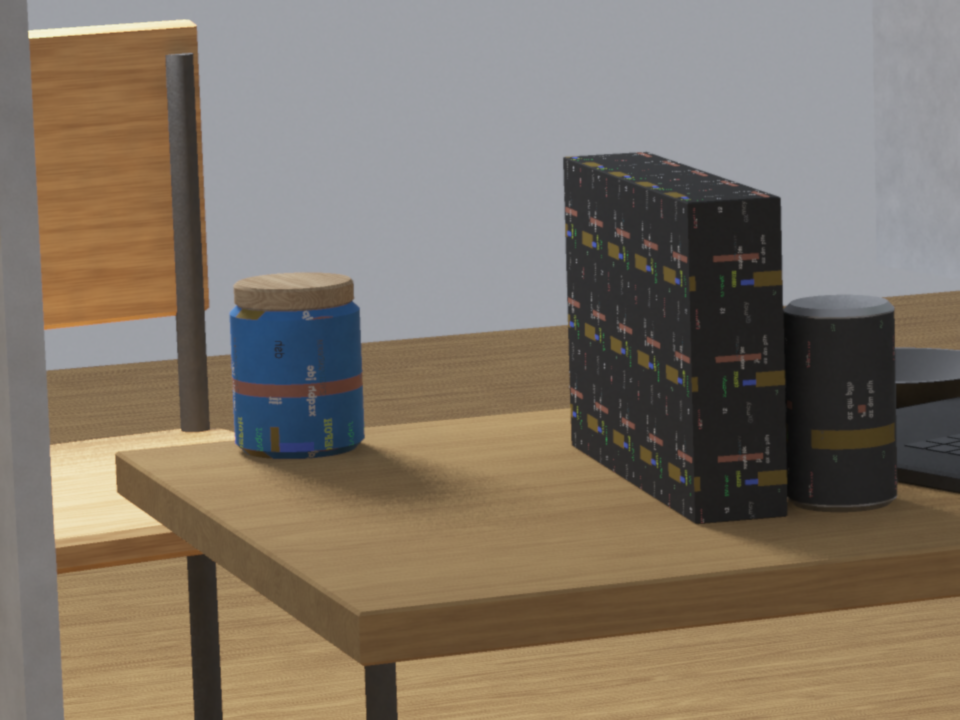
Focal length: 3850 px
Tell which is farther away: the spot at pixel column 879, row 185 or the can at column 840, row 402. the spot at pixel column 879, row 185
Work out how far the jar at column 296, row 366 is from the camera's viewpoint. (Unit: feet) 8.2 feet
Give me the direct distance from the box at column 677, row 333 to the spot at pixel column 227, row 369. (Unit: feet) 15.2 feet
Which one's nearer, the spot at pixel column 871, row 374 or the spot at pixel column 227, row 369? the spot at pixel column 871, row 374
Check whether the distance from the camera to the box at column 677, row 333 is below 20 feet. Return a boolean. true
